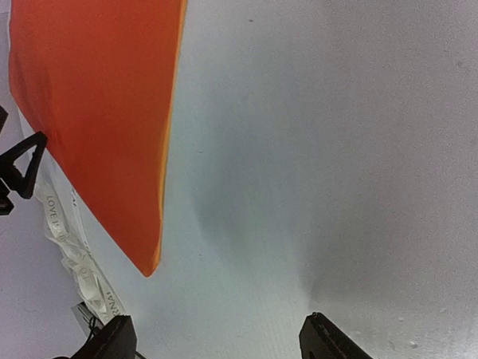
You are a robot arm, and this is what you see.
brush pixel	brush not found
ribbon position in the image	(72, 247)
